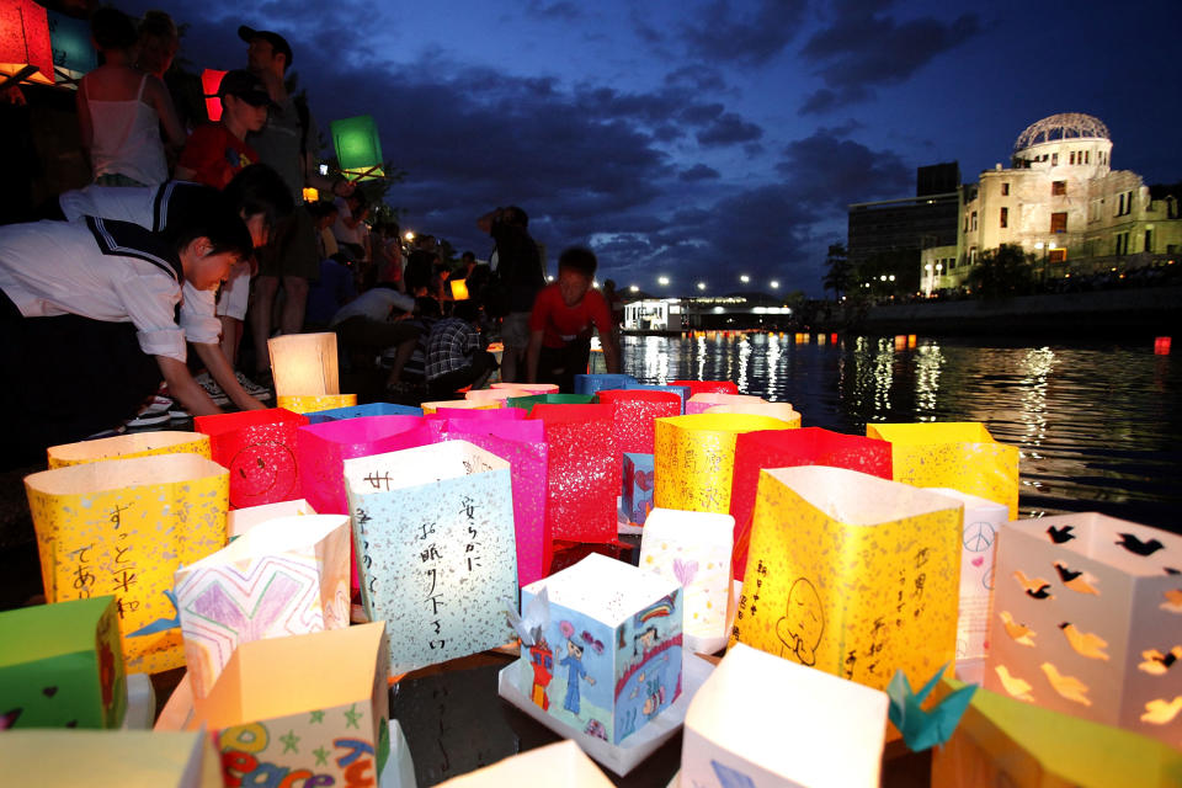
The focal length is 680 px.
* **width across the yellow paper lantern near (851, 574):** 19.9 centimeters
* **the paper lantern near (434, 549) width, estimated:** 17.6 centimeters
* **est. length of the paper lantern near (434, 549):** 24.7 centimeters
